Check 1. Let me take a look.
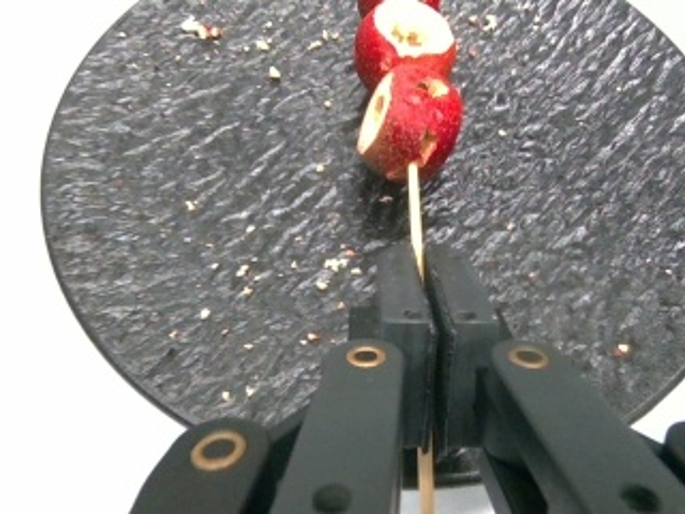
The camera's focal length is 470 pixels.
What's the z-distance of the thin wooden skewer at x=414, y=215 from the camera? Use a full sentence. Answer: The z-distance from the camera to the thin wooden skewer at x=414, y=215 is 111 millimetres.
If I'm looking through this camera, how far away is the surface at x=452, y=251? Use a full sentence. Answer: The surface at x=452, y=251 appears at a camera distance of 101 millimetres.
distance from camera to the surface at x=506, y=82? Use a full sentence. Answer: The distance between the lens and the surface at x=506, y=82 is 166 millimetres.
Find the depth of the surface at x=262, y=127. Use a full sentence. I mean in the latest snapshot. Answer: In camera coordinates, the surface at x=262, y=127 has a depth of 157 millimetres.
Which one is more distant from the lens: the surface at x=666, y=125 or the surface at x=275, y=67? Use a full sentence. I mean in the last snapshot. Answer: Out of the surface at x=666, y=125 and the surface at x=275, y=67, the one further from the camera is the surface at x=275, y=67.
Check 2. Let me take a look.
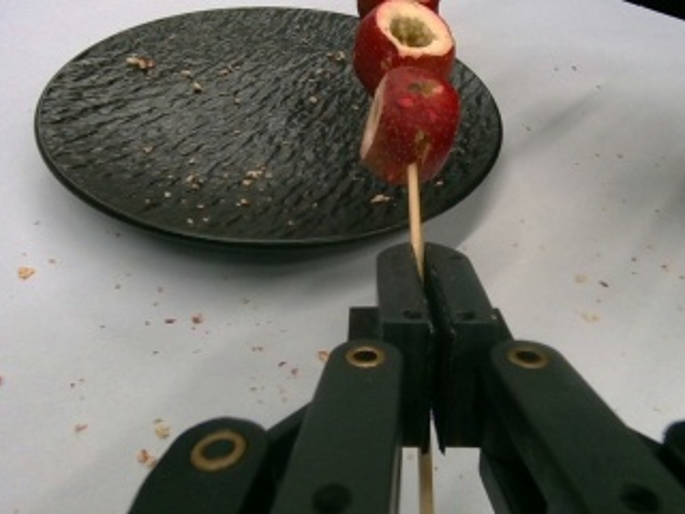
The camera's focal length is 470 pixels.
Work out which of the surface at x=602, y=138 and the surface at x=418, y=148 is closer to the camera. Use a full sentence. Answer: Depth-wise, of the surface at x=602, y=138 and the surface at x=418, y=148, the nearer is the surface at x=418, y=148.
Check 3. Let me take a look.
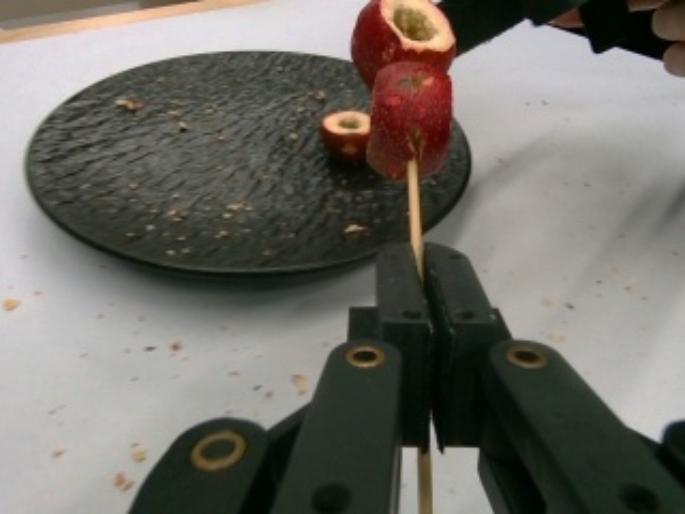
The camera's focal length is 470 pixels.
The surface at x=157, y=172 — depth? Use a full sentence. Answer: The camera sees the surface at x=157, y=172 at a depth of 225 millimetres.
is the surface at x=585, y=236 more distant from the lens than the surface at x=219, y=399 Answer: yes
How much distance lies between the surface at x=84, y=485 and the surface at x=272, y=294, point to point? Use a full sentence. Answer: From the surface at x=84, y=485 to the surface at x=272, y=294 it is 85 millimetres.
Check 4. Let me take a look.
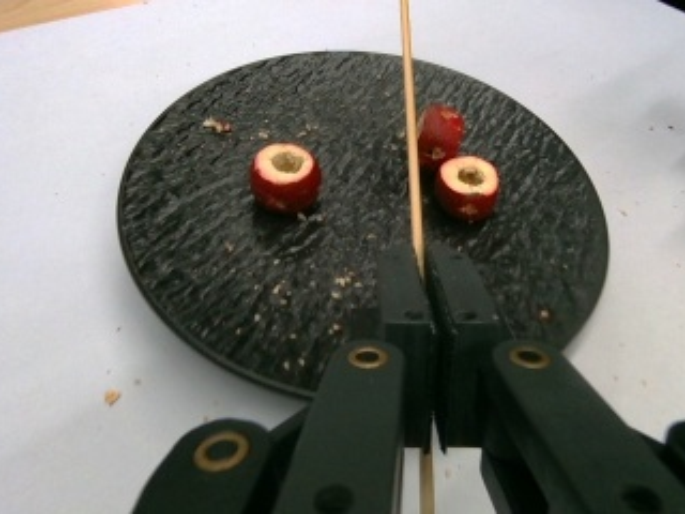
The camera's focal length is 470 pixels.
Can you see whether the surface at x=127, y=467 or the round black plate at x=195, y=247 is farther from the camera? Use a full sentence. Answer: Between the surface at x=127, y=467 and the round black plate at x=195, y=247, the one lying at greater depth is the round black plate at x=195, y=247.
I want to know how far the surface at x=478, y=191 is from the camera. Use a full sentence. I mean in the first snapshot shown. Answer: The estimated depth of the surface at x=478, y=191 from the camera is 146 millimetres.
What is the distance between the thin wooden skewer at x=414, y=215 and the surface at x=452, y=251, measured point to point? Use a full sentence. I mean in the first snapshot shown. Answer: The distance separating the thin wooden skewer at x=414, y=215 and the surface at x=452, y=251 is roughly 15 millimetres.
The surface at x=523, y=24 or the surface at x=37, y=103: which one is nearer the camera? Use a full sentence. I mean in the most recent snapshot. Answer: Between the surface at x=523, y=24 and the surface at x=37, y=103, the lens is nearest to the surface at x=37, y=103.
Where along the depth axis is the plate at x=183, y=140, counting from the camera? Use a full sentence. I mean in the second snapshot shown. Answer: The plate at x=183, y=140 is at a depth of 213 millimetres.
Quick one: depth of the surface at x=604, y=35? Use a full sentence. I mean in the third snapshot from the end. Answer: Seen from the camera, the surface at x=604, y=35 lies at a depth of 364 millimetres.
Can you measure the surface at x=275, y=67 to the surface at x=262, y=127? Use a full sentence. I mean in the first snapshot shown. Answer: The vector from the surface at x=275, y=67 to the surface at x=262, y=127 has a length of 28 millimetres.
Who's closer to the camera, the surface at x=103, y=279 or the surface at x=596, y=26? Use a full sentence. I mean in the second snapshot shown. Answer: Between the surface at x=103, y=279 and the surface at x=596, y=26, the one closer to the camera is the surface at x=103, y=279.
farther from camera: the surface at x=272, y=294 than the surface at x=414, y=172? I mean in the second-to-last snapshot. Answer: yes
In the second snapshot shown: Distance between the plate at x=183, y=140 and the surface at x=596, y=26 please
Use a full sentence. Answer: The segment joining the plate at x=183, y=140 and the surface at x=596, y=26 has a length of 356 millimetres.
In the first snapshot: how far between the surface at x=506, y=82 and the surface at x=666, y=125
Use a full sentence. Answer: The real-world distance between the surface at x=506, y=82 and the surface at x=666, y=125 is approximately 55 millimetres.
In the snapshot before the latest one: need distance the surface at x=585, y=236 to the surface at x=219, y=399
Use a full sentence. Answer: The distance from the surface at x=585, y=236 to the surface at x=219, y=399 is 185 millimetres.
